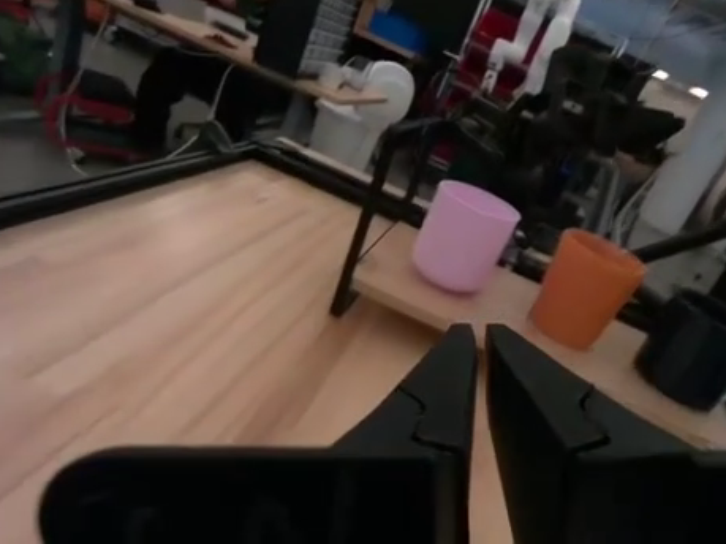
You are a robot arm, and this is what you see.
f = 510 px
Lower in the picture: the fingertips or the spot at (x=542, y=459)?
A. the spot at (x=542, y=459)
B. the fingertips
A. the spot at (x=542, y=459)
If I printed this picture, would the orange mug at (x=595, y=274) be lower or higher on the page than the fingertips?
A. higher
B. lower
A. higher
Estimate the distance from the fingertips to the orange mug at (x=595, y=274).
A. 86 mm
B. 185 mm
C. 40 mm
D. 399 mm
D. 399 mm
